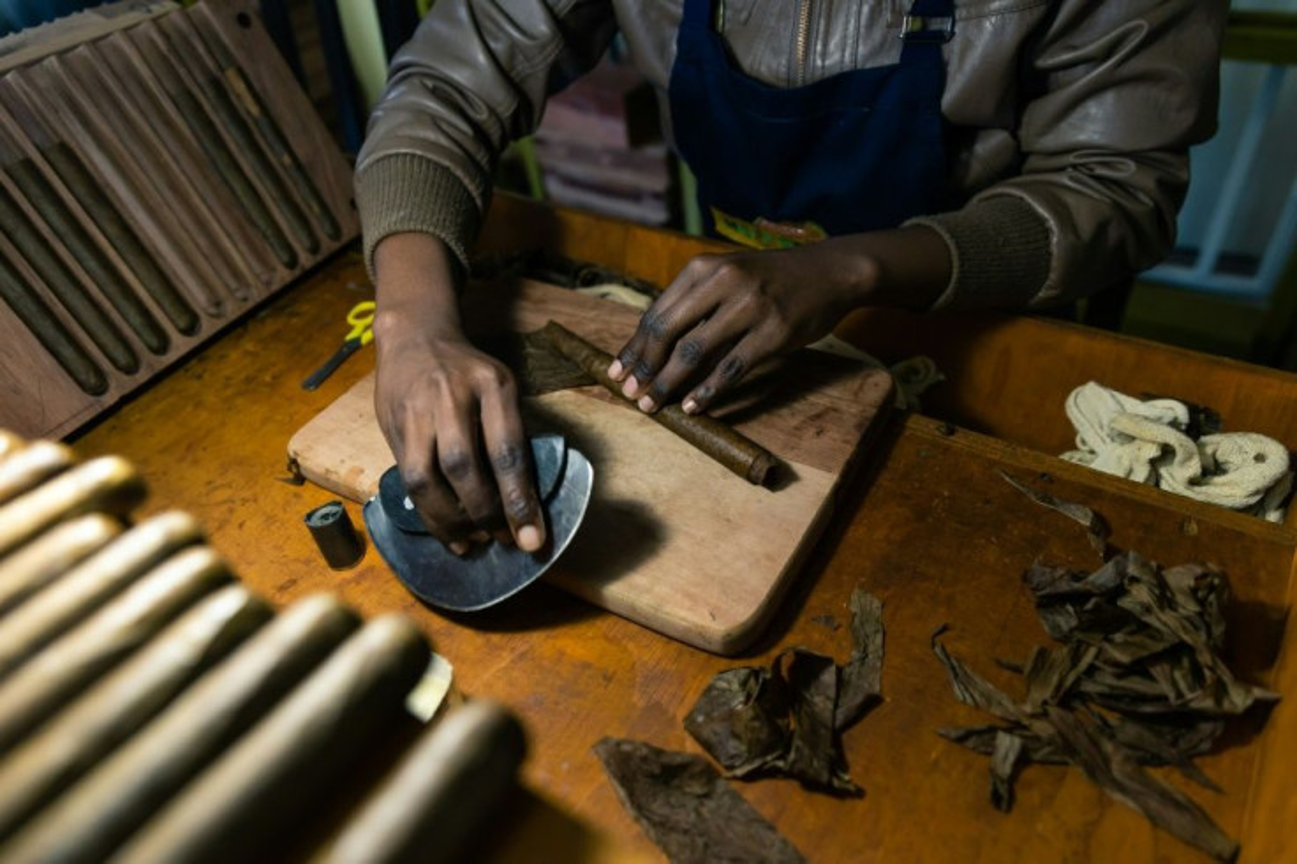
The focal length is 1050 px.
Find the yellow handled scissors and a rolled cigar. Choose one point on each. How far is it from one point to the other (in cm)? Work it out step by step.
Yellow handled scissors: pixel (348, 344), depth ≈ 72.7 cm
Rolled cigar: pixel (674, 415), depth ≈ 60.3 cm
Difference in the image plane ≈ 23.0 cm
Depth difference = 72.7 − 60.3 = 12.4 cm
Distance = √(difference in the image plane² + depth difference²) = √(23.0² + 12.4²) = 26.1 cm
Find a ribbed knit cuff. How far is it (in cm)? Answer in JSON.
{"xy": [993, 253], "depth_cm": 62.9}
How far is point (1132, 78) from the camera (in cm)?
60.9
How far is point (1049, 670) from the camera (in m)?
0.497
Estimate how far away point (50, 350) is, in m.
0.653
